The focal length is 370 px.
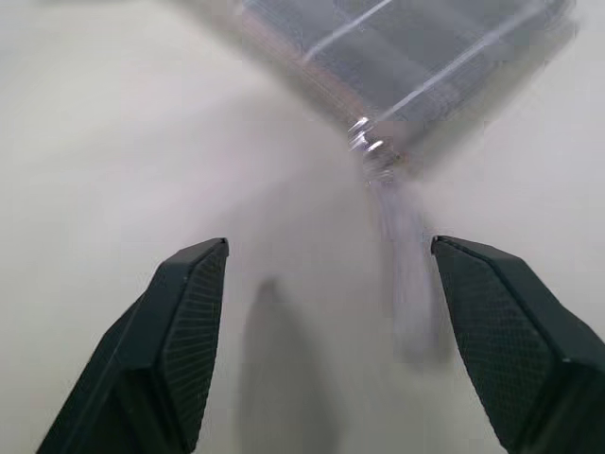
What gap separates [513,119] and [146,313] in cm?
13.6

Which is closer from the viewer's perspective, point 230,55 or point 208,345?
point 208,345

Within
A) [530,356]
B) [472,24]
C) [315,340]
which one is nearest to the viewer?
[530,356]

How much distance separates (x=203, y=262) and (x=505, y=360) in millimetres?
62

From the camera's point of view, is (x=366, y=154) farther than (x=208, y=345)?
Yes

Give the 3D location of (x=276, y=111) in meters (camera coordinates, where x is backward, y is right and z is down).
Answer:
(-0.141, -0.008, -0.044)

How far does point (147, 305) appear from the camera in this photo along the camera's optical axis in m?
0.066

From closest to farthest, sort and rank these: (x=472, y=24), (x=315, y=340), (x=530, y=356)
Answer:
(x=530, y=356) → (x=315, y=340) → (x=472, y=24)

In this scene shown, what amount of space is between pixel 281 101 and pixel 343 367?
0.098 metres

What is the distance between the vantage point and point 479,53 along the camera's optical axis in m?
0.139

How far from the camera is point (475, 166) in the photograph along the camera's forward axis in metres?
0.123

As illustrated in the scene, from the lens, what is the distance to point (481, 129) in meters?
0.131

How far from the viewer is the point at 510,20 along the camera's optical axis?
0.480 feet

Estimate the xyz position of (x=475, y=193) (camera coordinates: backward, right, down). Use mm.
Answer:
(-118, 56, -11)

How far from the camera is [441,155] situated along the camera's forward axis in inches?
4.92

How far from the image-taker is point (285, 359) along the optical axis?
10.2 cm

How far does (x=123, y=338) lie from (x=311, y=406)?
5.5 cm

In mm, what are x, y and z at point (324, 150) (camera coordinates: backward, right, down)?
(-131, 9, -27)

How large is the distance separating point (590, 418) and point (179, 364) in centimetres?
6.5

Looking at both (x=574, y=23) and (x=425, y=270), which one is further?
(x=574, y=23)

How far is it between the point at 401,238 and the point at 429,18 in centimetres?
9.1

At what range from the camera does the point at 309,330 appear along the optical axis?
0.345 ft

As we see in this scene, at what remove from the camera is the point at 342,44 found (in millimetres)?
136
